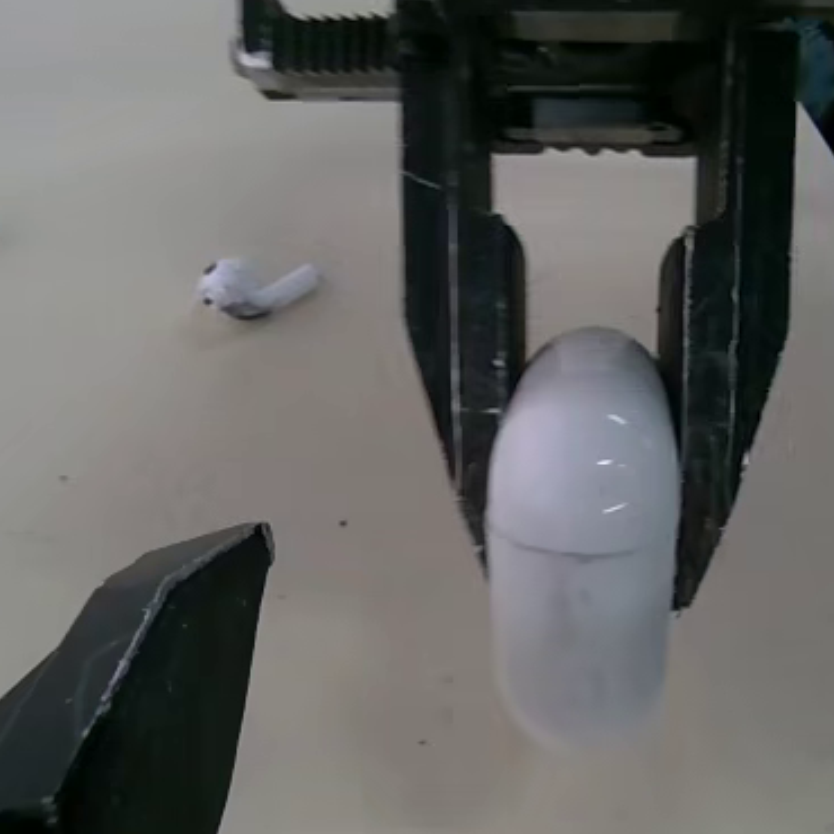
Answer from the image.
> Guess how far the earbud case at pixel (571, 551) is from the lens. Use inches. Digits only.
3.5
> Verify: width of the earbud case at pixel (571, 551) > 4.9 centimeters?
no
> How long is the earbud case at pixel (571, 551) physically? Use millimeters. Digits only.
47
